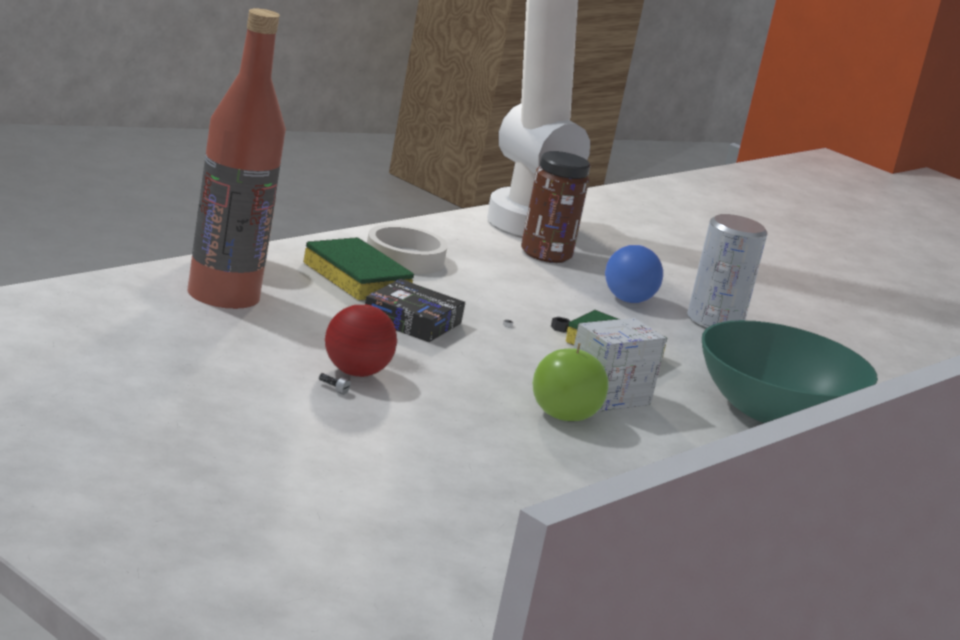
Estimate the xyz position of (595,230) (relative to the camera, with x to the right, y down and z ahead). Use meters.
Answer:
(0.146, -0.113, 2.383)

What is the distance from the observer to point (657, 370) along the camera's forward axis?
188.1 centimetres

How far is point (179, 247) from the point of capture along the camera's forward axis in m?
4.253

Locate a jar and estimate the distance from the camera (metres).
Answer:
(556, 207), 2.205 metres

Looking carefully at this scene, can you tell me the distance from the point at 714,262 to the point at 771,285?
0.234 metres

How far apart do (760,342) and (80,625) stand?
0.899m

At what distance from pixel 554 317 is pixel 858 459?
0.797 meters

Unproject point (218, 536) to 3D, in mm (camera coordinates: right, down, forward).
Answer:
(-207, 172, 1491)

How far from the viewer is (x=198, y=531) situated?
1.493 m

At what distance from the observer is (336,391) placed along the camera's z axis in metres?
1.781

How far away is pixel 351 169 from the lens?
197.54 inches

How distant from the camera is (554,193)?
2200 mm

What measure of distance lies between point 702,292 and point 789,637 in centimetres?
85.3

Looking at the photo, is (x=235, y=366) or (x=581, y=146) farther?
(x=581, y=146)

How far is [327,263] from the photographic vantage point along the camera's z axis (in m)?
2.047

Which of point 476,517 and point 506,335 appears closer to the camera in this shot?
point 476,517

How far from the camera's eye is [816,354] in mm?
1993

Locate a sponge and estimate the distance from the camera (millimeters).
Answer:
(354, 265), 2034 millimeters
